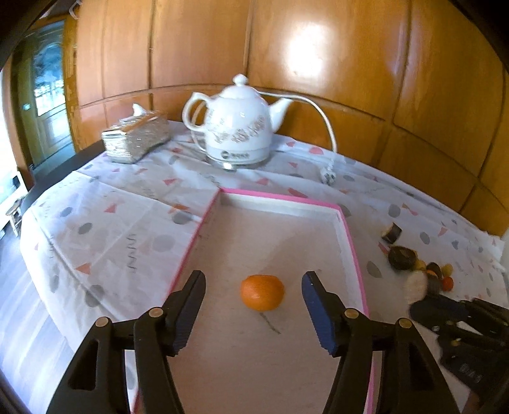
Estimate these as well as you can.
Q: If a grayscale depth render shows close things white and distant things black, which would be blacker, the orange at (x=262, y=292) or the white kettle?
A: The white kettle
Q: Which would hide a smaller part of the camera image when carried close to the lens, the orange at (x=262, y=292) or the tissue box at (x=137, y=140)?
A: The orange
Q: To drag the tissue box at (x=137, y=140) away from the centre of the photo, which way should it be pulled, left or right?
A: Left
